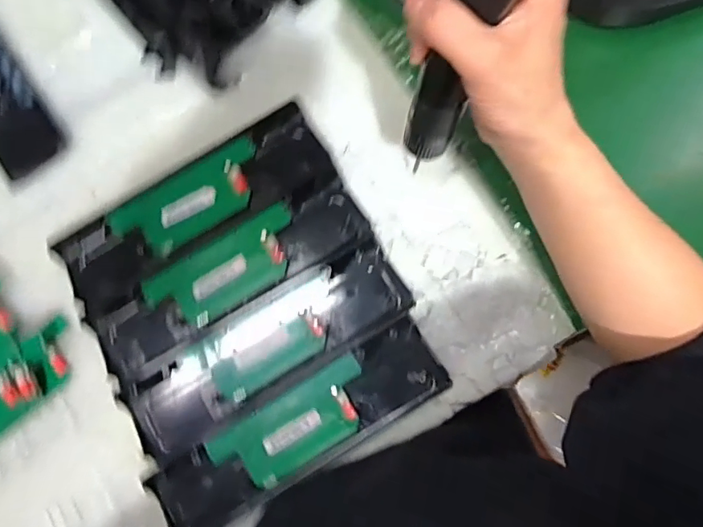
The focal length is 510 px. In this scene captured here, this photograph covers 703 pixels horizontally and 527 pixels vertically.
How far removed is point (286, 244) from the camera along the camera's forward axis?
426 mm

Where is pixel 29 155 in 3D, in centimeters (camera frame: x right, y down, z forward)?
(-29.3, -9.8, 44.5)

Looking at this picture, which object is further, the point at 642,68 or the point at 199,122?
the point at 642,68

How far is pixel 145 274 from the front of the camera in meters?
0.424

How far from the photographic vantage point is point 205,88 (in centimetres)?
45.7

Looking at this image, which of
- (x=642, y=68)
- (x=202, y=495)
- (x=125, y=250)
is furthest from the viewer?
(x=642, y=68)

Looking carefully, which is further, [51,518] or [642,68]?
[642,68]

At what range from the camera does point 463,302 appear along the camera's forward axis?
421mm

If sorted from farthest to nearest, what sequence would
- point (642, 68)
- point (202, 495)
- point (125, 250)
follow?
point (642, 68) > point (125, 250) > point (202, 495)

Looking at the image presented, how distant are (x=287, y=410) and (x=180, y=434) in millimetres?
88

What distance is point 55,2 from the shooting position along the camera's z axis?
0.467m

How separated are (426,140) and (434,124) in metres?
0.016

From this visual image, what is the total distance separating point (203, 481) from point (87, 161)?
0.296 metres

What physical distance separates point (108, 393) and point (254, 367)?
4.72 inches

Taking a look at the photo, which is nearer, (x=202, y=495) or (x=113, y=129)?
(x=202, y=495)

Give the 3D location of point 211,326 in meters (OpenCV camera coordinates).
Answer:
(-0.117, 0.053, 0.417)

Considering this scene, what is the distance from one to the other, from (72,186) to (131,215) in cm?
6.5

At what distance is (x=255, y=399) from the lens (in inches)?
16.13

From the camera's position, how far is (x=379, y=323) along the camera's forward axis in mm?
418

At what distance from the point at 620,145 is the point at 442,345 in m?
0.313

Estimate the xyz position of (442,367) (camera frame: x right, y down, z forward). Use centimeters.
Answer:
(7.2, 8.4, 41.4)

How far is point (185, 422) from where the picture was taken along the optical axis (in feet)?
1.321

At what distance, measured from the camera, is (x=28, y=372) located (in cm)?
39.1
